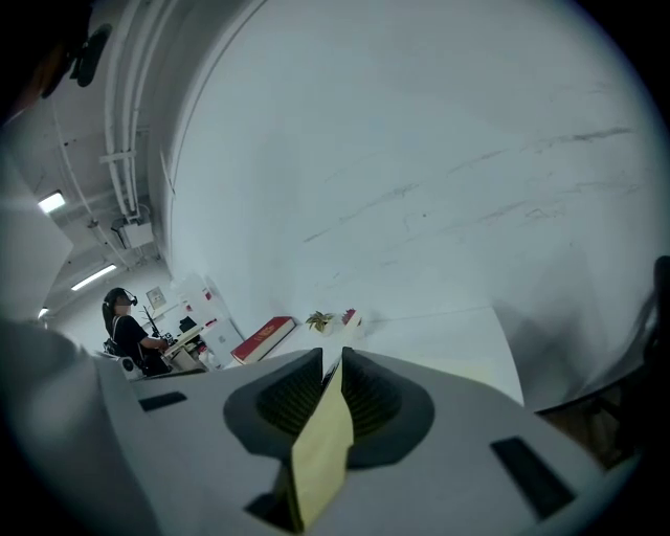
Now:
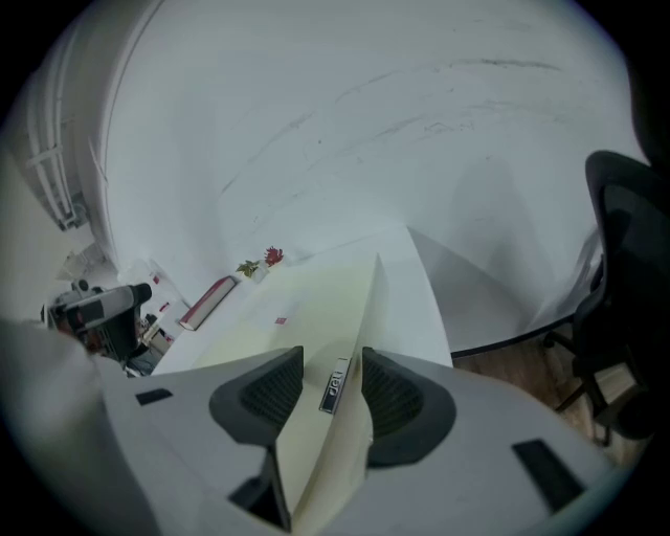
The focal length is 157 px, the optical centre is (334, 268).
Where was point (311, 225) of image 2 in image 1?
[396, 293]
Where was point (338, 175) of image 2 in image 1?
[436, 251]
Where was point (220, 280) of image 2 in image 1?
[279, 317]
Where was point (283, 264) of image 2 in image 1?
[361, 327]
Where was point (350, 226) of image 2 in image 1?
[437, 300]
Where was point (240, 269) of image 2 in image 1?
[310, 320]
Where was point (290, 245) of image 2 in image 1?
[368, 306]
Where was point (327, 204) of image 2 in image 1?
[418, 276]
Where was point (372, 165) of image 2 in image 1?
[471, 246]
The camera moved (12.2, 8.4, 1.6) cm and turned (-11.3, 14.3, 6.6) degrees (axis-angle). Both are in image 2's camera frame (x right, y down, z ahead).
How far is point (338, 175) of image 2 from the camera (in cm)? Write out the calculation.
Same point in image 1: (436, 251)
Lens distortion: too large to triangulate
Estimated depth ≈ 31.8 cm
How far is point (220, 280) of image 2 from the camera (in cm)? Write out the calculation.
Same point in image 1: (279, 317)
Lens distortion: too large to triangulate
Estimated depth ≈ 63.9 cm
